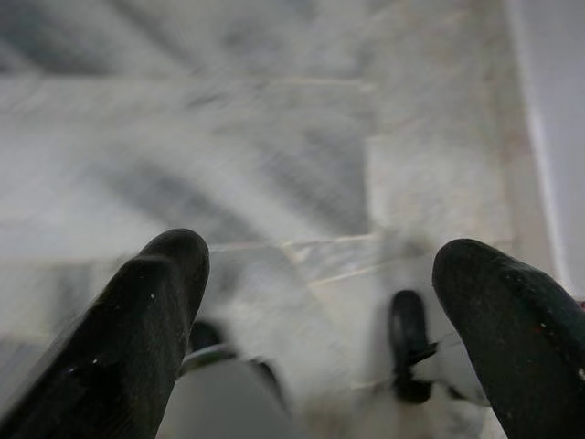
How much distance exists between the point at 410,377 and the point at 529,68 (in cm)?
66.7

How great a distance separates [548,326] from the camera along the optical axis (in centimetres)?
6.2

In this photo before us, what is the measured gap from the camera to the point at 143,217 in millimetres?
624

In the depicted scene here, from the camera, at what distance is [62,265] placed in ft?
1.92

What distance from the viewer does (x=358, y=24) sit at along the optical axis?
0.82 m

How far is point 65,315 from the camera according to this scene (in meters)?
0.57

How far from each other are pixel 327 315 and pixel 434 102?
52.1 centimetres

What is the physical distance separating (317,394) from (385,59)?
694 mm

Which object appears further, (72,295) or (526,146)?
(526,146)

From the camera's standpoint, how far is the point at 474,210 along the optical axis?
783mm

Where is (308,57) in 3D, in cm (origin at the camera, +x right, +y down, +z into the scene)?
(3.0, -34.8, 79.5)

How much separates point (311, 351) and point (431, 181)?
0.42 m

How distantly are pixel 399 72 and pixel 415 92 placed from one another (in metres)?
0.06

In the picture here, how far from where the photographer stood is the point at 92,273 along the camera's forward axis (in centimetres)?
59.2

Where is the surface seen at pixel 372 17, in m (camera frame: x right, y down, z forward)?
(0.175, -0.453, 0.830)

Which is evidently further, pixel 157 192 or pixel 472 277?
pixel 157 192

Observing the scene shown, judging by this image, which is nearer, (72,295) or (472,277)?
(472,277)

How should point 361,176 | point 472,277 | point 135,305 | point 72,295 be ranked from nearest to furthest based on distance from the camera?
point 135,305 → point 472,277 → point 72,295 → point 361,176

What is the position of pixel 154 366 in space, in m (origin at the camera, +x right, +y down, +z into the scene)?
(-0.026, 0.027, 0.068)

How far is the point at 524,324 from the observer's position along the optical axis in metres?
0.07

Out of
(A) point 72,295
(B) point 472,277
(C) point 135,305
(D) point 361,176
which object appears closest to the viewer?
(C) point 135,305

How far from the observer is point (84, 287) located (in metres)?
0.58

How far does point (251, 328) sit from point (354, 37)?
65.0cm
